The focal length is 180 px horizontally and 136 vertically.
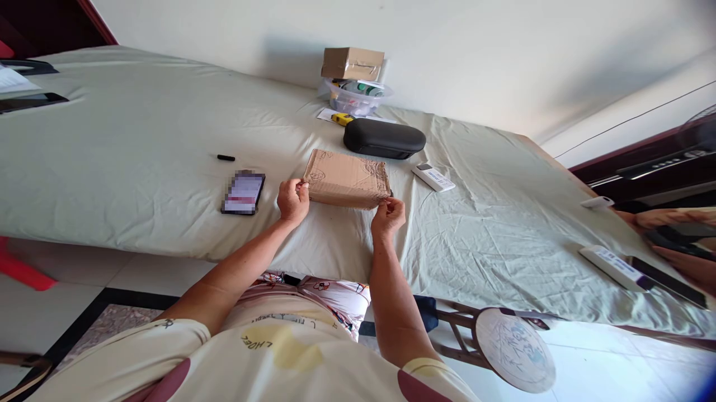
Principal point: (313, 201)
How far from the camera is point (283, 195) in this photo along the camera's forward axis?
0.377m

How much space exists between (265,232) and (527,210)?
895mm

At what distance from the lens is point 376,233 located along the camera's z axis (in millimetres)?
390

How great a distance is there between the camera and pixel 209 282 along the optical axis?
0.950 feet

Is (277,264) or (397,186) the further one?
(397,186)

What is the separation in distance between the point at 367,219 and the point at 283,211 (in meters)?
0.232

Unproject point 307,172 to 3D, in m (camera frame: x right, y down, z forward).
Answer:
(-0.014, -0.089, 0.401)

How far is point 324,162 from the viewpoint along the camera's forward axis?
43.1 centimetres

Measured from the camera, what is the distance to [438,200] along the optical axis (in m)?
0.566

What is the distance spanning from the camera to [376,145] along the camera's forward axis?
602mm

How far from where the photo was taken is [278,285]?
16.91 inches

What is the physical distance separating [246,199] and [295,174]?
0.578 feet

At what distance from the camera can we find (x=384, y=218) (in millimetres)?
390

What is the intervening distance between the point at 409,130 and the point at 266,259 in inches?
27.17

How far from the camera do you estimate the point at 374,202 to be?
0.445 meters

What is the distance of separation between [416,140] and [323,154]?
1.277ft

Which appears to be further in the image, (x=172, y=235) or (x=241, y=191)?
(x=241, y=191)

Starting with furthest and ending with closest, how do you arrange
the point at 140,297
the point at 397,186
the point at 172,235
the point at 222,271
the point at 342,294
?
1. the point at 140,297
2. the point at 397,186
3. the point at 342,294
4. the point at 172,235
5. the point at 222,271

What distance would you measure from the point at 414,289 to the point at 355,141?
1.904ft

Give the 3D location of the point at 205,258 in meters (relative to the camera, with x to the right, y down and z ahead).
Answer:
(-0.223, 0.155, 0.364)

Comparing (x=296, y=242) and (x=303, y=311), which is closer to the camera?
(x=303, y=311)

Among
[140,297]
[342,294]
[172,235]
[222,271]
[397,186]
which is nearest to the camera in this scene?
[222,271]

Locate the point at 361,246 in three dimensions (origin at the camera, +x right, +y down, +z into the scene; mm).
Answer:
(116, 143, 425)
